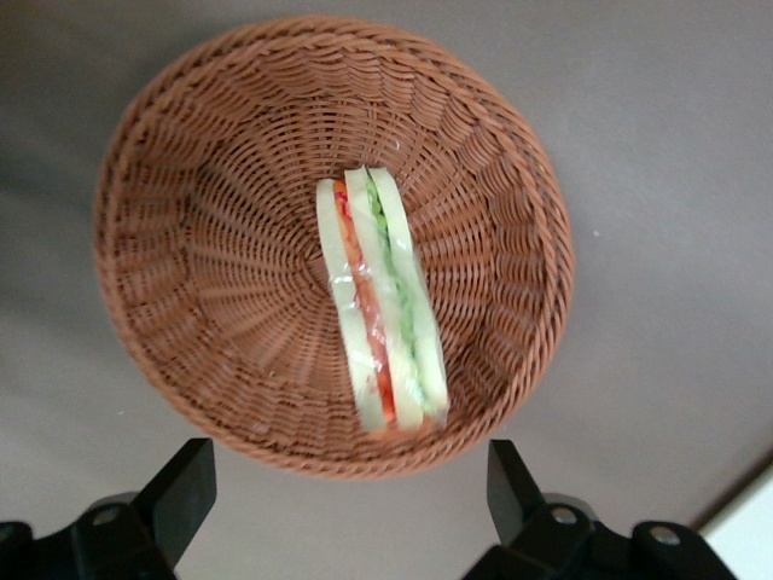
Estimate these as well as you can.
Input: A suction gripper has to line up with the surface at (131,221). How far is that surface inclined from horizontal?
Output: 58°
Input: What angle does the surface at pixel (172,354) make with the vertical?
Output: 29°
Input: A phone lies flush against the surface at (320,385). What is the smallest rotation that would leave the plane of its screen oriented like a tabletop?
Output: 6°
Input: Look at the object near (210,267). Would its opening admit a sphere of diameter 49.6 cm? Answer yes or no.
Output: no
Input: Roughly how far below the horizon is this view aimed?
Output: 68°
